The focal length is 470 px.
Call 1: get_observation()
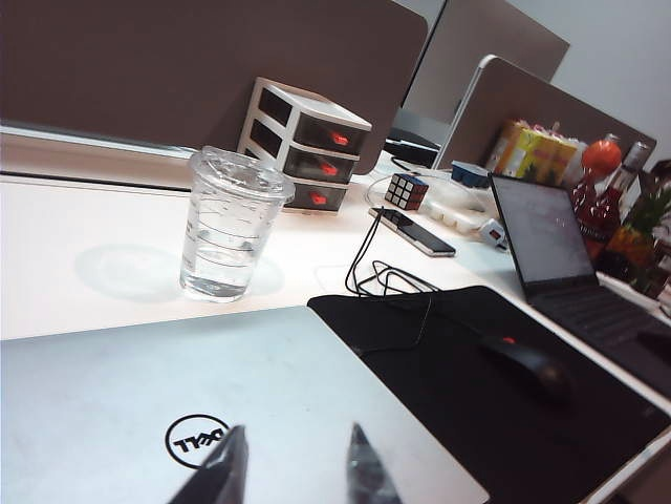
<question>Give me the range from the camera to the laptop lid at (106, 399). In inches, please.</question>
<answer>About 11.1 inches.</answer>
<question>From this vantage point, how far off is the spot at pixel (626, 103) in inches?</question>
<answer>About 71.8 inches.</answer>
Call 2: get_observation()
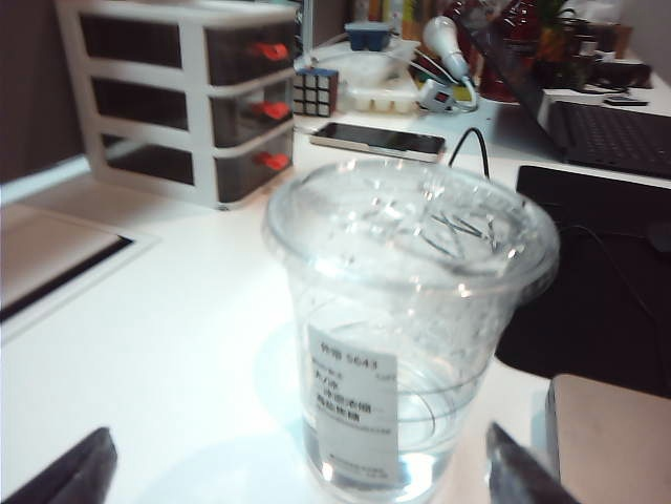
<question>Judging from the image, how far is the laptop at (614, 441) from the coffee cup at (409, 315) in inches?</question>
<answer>About 5.5 inches.</answer>
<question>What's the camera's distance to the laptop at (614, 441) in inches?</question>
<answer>About 8.0 inches.</answer>
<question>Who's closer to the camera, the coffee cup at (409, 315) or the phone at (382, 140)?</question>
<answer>The coffee cup.</answer>
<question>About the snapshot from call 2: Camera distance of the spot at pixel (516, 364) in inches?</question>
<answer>About 10.7 inches.</answer>
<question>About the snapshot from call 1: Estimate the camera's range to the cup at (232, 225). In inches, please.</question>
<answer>About 16.0 inches.</answer>
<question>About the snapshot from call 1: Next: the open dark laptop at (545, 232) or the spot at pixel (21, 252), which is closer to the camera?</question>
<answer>The spot at pixel (21, 252).</answer>
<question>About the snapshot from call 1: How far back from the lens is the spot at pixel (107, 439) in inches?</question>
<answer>About 10.2 inches.</answer>
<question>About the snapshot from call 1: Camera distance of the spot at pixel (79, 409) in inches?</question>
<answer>About 10.6 inches.</answer>
